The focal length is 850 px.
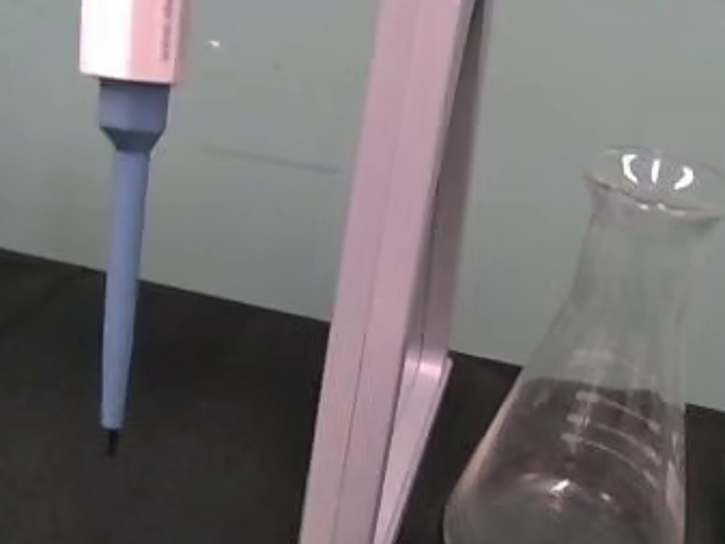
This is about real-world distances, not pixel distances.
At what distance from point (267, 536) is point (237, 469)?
0.124ft

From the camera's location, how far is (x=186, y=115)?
708 millimetres

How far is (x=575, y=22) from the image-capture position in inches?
23.26

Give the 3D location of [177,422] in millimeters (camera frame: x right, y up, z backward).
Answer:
(-78, -64, -356)

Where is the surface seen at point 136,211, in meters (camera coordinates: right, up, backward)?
(-0.061, 0.016, -0.231)

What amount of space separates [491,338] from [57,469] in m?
0.46

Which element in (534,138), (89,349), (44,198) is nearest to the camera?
(89,349)

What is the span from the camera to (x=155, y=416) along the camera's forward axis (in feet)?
1.18

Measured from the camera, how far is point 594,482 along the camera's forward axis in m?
0.24

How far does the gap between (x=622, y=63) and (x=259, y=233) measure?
327 millimetres

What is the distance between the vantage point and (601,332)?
24.2 centimetres

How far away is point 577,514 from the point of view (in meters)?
0.25

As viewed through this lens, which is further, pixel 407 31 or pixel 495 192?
pixel 495 192

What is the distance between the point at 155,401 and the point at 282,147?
1.190 ft

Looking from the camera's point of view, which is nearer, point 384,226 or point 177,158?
point 384,226

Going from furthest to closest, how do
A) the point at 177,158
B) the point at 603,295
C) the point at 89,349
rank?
the point at 177,158 > the point at 89,349 > the point at 603,295

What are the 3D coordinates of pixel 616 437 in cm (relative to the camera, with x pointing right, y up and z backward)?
(7.4, -4.8, -24.2)

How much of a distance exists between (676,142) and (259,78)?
31.9 centimetres

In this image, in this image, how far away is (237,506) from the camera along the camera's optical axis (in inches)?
12.43

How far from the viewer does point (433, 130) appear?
0.713ft

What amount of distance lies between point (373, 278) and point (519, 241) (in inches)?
18.22

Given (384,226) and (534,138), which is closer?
(384,226)

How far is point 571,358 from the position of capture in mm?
248
